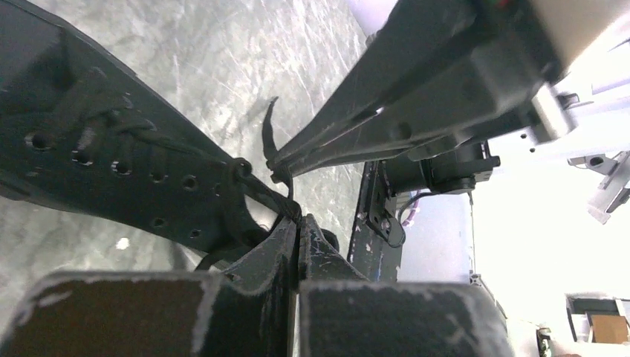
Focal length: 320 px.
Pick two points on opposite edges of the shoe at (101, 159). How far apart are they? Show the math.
Real span ≈ 8.0 cm
Endpoints: (62, 210), (154, 92)
Span in the image = √((154 - 62)² + (210 - 92)²) = 150 px
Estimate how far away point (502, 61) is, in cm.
9.9
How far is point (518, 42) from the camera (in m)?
0.098
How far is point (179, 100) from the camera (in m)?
0.239
